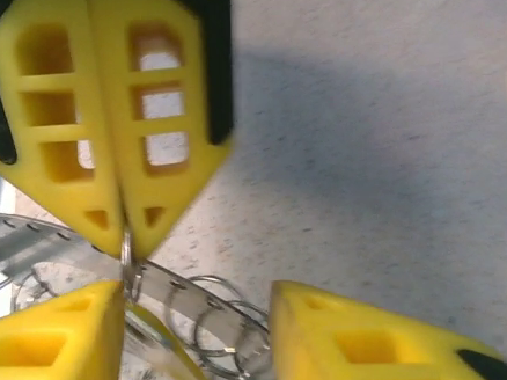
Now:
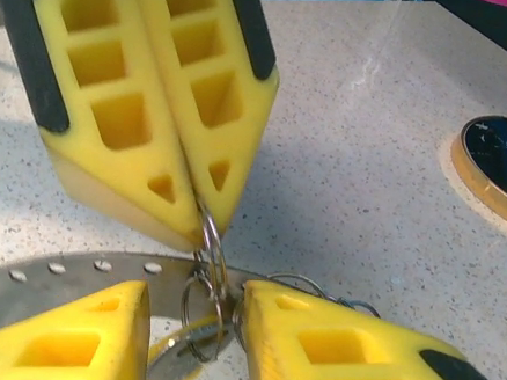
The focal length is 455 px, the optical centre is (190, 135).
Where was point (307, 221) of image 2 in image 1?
[347, 146]
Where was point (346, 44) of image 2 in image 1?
out of view
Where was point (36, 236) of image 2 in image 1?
hidden
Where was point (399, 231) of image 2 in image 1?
[448, 160]
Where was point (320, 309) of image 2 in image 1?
on the gripper
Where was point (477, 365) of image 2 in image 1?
out of view
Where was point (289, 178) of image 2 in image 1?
[333, 99]
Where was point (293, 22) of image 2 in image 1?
out of view
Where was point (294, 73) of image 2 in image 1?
out of view
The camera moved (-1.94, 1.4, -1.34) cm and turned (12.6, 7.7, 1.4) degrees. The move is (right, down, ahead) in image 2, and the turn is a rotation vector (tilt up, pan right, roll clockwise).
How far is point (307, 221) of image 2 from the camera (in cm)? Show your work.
Same point in image 1: (347, 146)
Lens distortion: small
Corrected for the turn = (347, 146) rotated by (-12.6, -7.7, -1.4) degrees = (286, 243)
Shift in y = 243 - 221 = 22 px
Pixels from centre = 243 - 135 = 108 px
Depth = (focal length * move down - pixels from centre * move ahead) / shift = (455 * 1.4 - 108 * (-1.34)) / 22 = (637 - (-144.72)) / 22 = 781.72 / 22 = 35.5 cm
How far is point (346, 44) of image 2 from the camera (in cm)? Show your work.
Same point in image 1: out of view, so can't triangulate
Depth: about 59.7 cm
